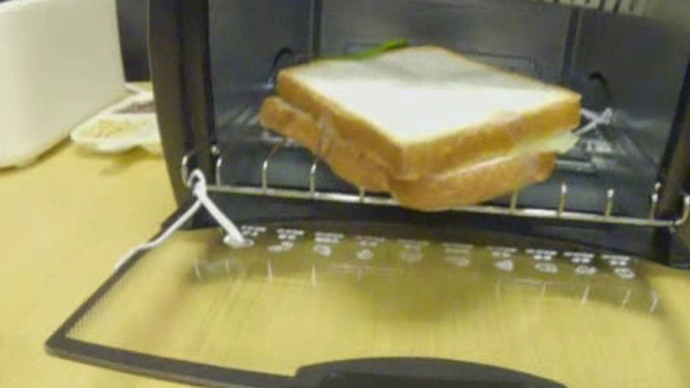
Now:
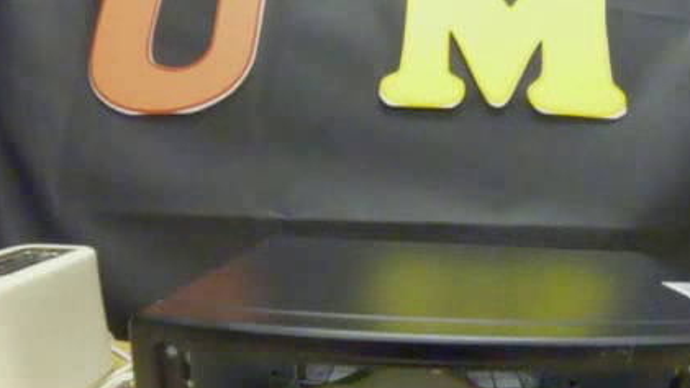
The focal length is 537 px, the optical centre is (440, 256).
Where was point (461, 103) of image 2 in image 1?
out of view
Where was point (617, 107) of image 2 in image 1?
out of view
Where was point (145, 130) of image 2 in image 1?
out of view
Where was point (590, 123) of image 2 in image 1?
out of view
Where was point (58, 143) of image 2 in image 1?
out of view
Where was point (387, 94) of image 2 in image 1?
out of view
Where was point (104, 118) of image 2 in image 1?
out of view
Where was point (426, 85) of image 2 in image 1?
out of view
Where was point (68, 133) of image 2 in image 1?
out of view
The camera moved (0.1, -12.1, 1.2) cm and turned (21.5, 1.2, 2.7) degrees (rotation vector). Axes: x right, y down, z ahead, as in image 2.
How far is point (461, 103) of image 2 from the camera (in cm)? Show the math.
Match in image 1: out of view, so can't triangulate
Depth: about 66.4 cm
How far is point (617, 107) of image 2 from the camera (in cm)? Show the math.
Match in image 1: out of view, so can't triangulate
Depth: about 67.7 cm
